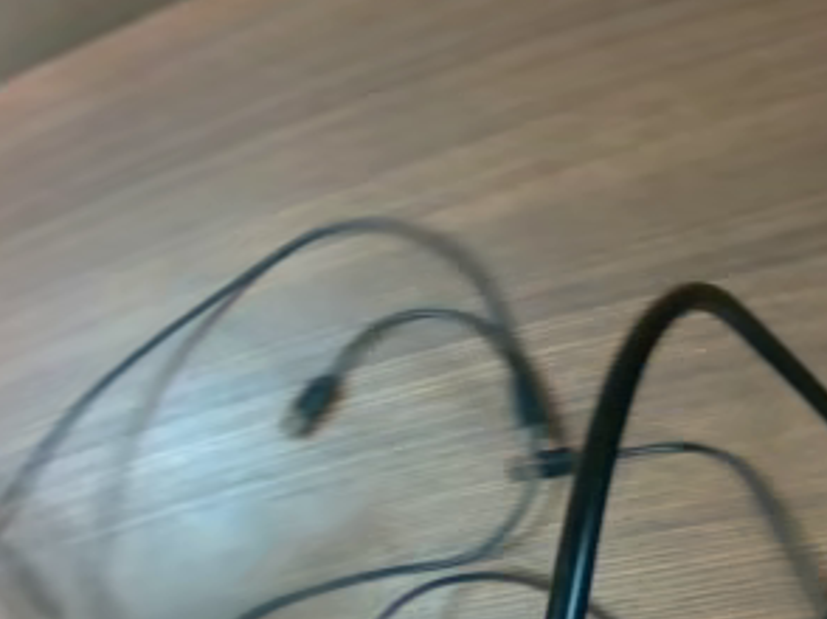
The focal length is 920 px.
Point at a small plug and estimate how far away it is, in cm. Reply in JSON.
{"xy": [313, 403], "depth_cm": 44.4}
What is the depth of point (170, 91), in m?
0.494
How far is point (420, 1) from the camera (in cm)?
44.8
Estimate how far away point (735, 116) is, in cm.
39.1
